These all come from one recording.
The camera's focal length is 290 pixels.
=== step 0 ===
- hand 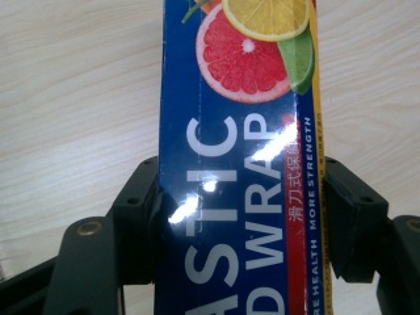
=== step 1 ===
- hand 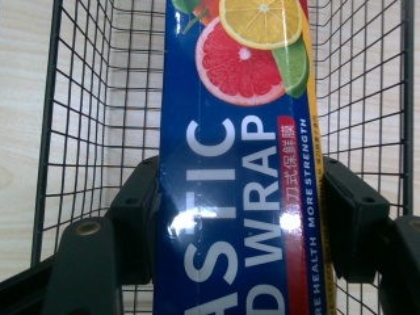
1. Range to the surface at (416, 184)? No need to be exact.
I'd say 203 mm.
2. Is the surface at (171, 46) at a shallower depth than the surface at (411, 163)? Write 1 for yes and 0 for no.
1
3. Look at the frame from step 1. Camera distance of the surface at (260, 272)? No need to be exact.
It's roughly 77 mm from the lens.
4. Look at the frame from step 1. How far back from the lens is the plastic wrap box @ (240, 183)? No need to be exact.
I'd say 82 mm.
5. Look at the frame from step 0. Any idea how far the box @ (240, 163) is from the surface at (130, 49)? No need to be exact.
Close to 184 mm.
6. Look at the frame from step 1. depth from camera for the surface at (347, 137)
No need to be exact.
I'd estimate 200 mm.
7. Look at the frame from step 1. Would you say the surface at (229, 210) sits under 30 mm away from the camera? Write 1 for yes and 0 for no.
0
